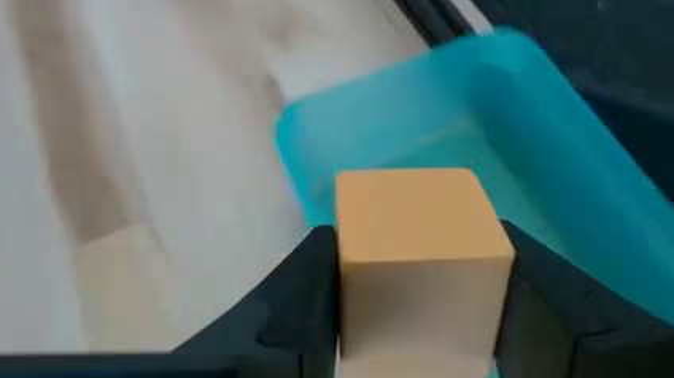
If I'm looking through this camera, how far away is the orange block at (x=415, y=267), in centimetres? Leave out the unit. 8.2
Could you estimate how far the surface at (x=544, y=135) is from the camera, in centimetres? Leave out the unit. 23.4
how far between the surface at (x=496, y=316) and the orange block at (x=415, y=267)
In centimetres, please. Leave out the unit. 1.8
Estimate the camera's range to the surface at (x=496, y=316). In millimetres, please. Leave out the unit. 87
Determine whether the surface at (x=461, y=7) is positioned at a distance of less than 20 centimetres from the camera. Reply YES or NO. NO
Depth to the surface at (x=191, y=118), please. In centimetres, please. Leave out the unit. 28.7
